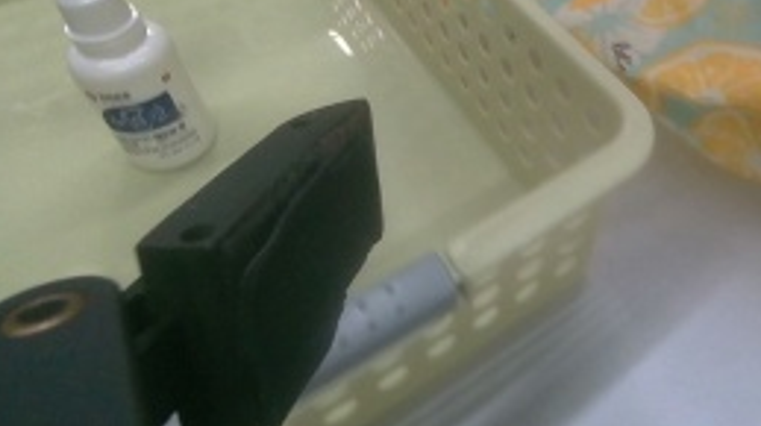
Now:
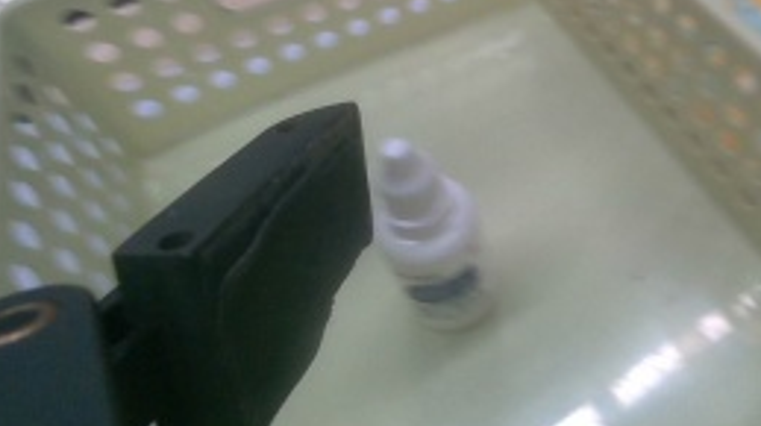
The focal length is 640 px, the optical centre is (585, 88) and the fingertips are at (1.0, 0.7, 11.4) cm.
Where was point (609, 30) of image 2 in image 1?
out of view
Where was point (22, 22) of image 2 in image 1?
out of view
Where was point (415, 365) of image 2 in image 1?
[121, 198]
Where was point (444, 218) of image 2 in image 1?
[133, 39]
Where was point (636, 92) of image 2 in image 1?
[388, 3]
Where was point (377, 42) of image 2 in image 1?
out of view
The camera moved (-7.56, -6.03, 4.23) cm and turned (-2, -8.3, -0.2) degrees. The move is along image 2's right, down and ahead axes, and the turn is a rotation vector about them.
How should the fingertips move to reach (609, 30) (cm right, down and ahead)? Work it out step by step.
In image 1: out of view, so can't triangulate
Estimated depth ≈ 27.1 cm
Right of the camera = (x − centre x) × depth / focal length = (609 − 585) × 27.1 / 640 = 1.0 cm
Down from the camera = (y − centre y) × depth / focal length = (30 − 88) × 27.1 / 640 = -2.5 cm
Offset = (right, down, depth) − fingertips = (1.0, -2.5, 27.1) − (1.0, 0.7, 11.4) = (0.0, -3.2, 15.7) cm
If I closed now, would that point be between the fingertips? no
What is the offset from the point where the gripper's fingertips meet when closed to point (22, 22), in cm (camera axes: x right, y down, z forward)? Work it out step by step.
In image 1: out of view, so can't triangulate
Estimated depth ≈ 21.3 cm
Right of the camera ≈ -19.0 cm
Down from the camera ≈ -2.3 cm
Offset = (right, down, depth) − fingertips = (-19.0, -2.3, 21.3) − (1.0, 0.7, 11.4) = (-20.0, -3.0, 9.9) cm
If I closed now, would that point be between the fingertips? no
